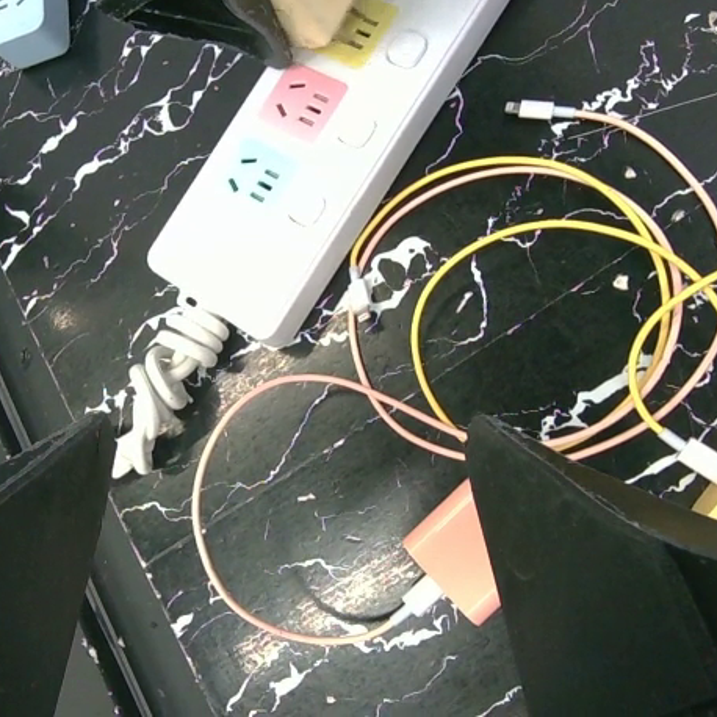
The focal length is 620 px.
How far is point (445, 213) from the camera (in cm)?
28.5
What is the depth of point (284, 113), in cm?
28.5
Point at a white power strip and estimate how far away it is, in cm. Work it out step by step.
Pixel: (326, 130)
Opposite edges: (265, 72), (404, 162)
Apparent size = √((404 − 265)² + (162 − 72)²) = 166 px
True size ≈ 8.0 cm
Distance from the camera = focal length × true size / apparent size = 620 × 8.0 / 166 = 29.9 cm
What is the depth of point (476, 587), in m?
0.230
